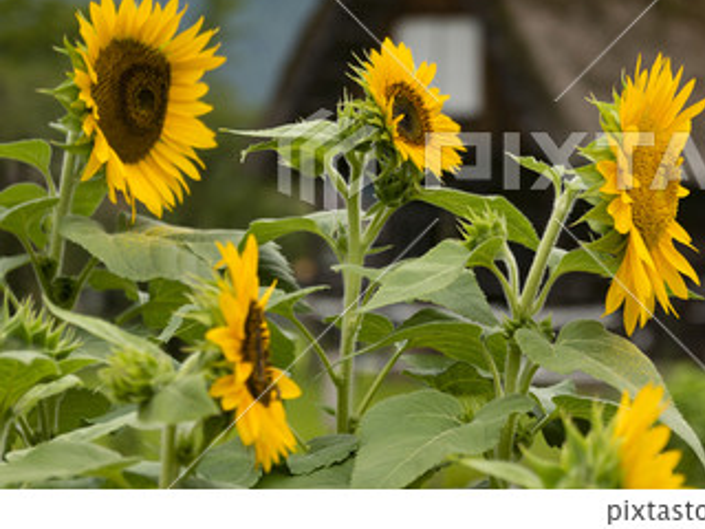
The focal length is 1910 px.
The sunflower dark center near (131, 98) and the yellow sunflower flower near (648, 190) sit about forty-two centimetres from each other.
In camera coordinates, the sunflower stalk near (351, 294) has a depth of one hundred thirty-seven centimetres.
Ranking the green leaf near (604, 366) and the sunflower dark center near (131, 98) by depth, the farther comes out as the sunflower dark center.
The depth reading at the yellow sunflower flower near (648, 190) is one hundred thirty-one centimetres.
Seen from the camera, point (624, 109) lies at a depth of one hundred twenty-eight centimetres.
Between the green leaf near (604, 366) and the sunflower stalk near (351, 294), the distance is twenty-three centimetres.
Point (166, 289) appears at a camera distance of one hundred forty-six centimetres.
